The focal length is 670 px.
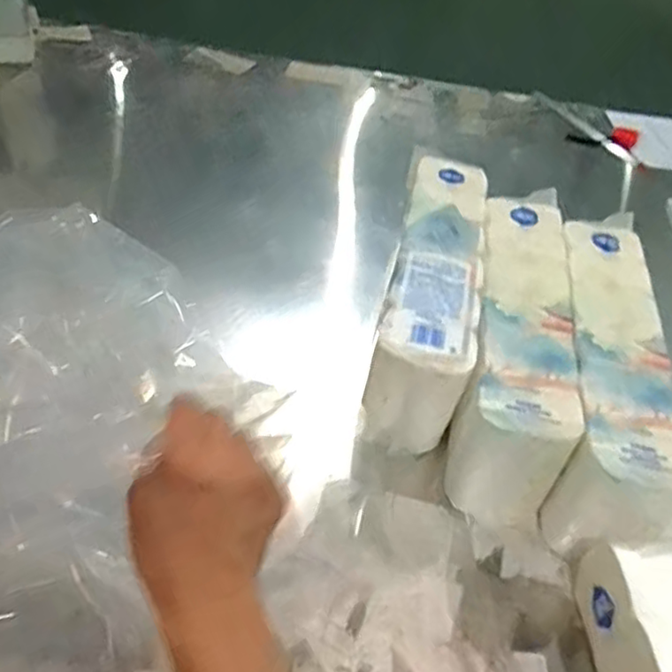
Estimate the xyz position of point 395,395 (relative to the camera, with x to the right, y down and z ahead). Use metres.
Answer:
(0.058, 0.058, 0.653)

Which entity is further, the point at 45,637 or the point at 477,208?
the point at 477,208

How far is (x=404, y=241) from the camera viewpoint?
0.748m

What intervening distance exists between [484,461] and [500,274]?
0.227 m

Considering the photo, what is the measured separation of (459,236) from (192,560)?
531 mm

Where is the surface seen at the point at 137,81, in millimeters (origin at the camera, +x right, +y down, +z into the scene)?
(-378, -483, 1277)

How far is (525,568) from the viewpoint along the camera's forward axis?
0.627m

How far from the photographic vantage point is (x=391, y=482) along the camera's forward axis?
27.58 inches

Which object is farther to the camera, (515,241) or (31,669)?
(515,241)

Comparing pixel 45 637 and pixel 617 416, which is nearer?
pixel 45 637

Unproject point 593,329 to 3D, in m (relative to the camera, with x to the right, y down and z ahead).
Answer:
(0.260, -0.007, 0.679)

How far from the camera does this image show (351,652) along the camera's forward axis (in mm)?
550

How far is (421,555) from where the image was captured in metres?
0.620

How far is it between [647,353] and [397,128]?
0.763 m

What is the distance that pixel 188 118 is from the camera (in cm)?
119.9

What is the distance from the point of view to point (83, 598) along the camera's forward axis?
0.545 metres

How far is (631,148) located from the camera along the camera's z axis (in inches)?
49.45

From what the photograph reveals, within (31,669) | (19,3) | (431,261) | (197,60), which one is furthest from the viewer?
(197,60)

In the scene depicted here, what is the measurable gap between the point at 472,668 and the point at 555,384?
254 mm

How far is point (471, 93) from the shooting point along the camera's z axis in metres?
1.387

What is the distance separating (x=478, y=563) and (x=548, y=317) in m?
0.254

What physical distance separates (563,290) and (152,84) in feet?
3.047

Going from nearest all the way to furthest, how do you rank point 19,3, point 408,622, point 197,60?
point 408,622, point 19,3, point 197,60
